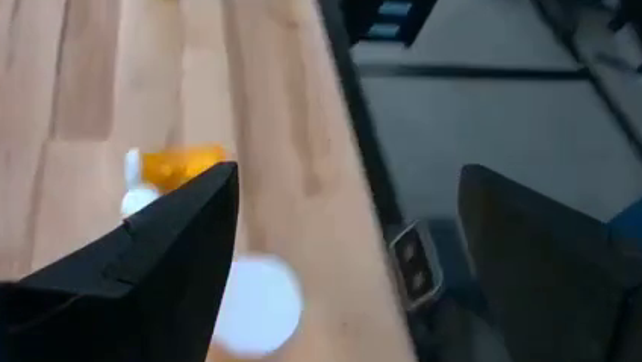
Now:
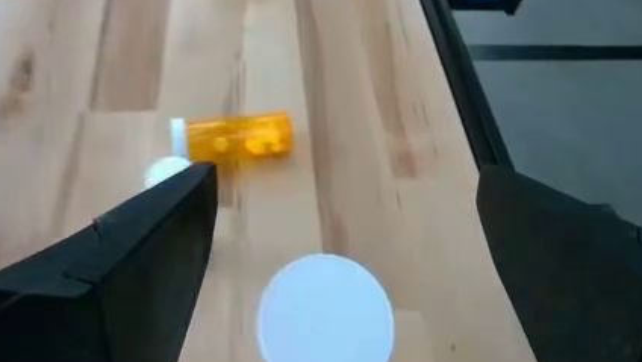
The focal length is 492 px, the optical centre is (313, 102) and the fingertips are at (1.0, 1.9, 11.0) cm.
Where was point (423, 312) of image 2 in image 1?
[322, 299]
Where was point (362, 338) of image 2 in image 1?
[271, 320]
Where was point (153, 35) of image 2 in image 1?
[104, 72]
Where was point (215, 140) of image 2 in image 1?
[162, 167]
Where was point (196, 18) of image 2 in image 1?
[141, 58]
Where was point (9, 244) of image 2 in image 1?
out of view
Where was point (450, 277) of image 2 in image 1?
[344, 274]
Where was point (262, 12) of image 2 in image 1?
[198, 54]
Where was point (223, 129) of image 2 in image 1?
[169, 158]
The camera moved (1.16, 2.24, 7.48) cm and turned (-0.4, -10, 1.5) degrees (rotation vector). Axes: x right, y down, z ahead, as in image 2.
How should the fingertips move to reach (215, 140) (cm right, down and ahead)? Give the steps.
In image 1: (162, 167)
Lens distortion: small
Corrected for the turn = (162, 167) rotated by (0.4, 10, -1.5) degrees = (254, 164)
Parallax in x = 254 - 215 = 39 px
Pixels from centre = 254 - 313 = -59 px
Depth = (focal length * move right - pixels from centre * move ahead) / parallax = (492 * 1.16 - (-59) * 7.48) / 39 = (570.72 - (-441.32)) / 39 = 1012.04 / 39 = 25.9 cm
Right of the camera = (x - centre x) * depth / focal length = (215 - 313) * 25.9 / 492 = -5.2 cm
Down from the camera = (y - centre y) * depth / focal length = (140 - 102) * 25.9 / 492 = 2.0 cm
From the fingertips = (right, down, depth) - fingertips = (-5.2, 2.0, 25.9) - (1.0, 1.9, 11.0) = (-6.2, 0.1, 14.9) cm
Would closing now pinch that exact spot? no
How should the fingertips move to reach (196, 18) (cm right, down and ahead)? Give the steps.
In image 1: (141, 58)
Lens distortion: small
Corrected for the turn = (141, 58) rotated by (0.4, 10, -1.5) degrees = (232, 60)
Parallax in y = 60 - 18 = 42 px
Pixels from centre = 60 - 102 = -42 px
Depth = (focal length * move down - pixels from centre * move ahead) / parallax = (492 * 2.24 - (-42) * 7.48) / 42 = (1102.08 - (-314.16)) / 42 = 1416.24 / 42 = 33.7 cm
Right of the camera = (x - centre x) * depth / focal length = (196 - 313) * 33.7 / 492 = -8.0 cm
Down from the camera = (y - centre y) * depth / focal length = (18 - 102) * 33.7 / 492 = -5.8 cm
From the fingertips = (right, down, depth) - fingertips = (-8.0, -5.8, 33.7) - (1.0, 1.9, 11.0) = (-9.0, -7.7, 22.7) cm
Would closing now pinch that exact spot? no
